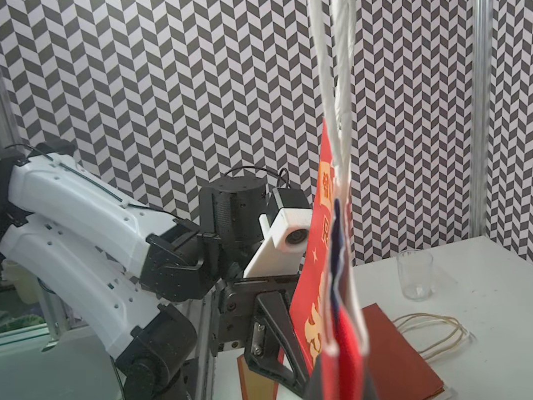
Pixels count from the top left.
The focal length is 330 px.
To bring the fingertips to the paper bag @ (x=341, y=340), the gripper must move 1 millimeter right, 23 millimeters up and 11 millimeters back.
